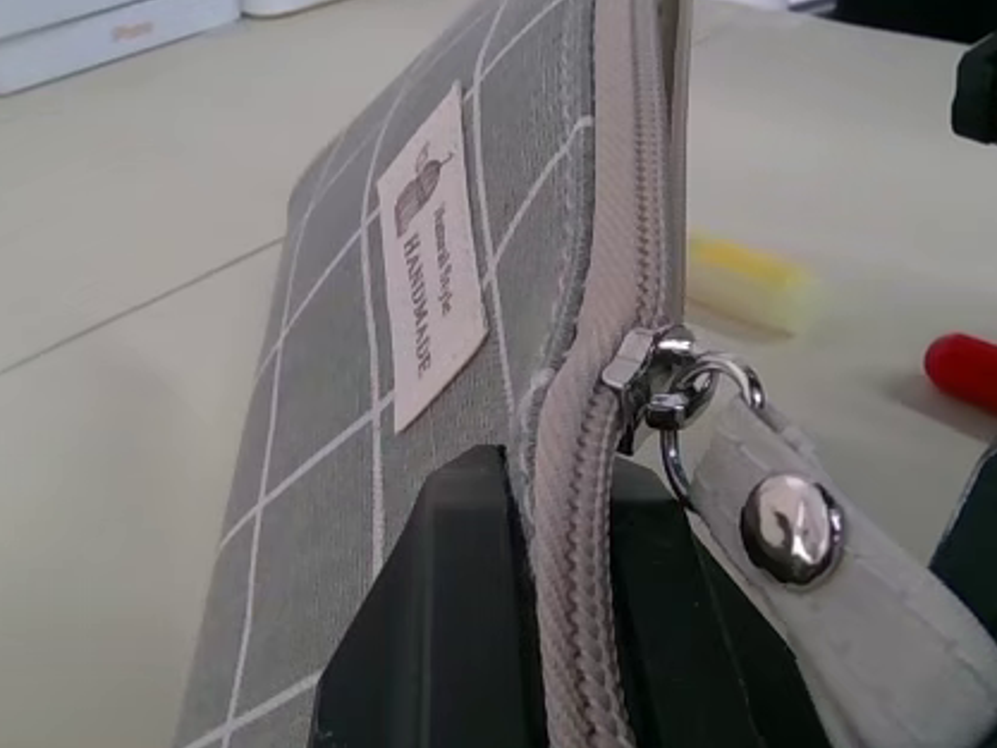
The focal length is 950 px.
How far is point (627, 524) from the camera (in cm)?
7.2
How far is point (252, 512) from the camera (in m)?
0.18
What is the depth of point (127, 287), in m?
0.32
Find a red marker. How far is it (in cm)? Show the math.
Position in the image: (981, 376)
Edge pixels: (966, 405), (991, 343)
Size in pixels = sqrt((991 - 966)^2 + (405 - 343)^2) = 67 px
Real size: about 1.8 cm
Depth = focal length * real size / size in pixels = 950 * 1.8 / 67 = 25.5 cm
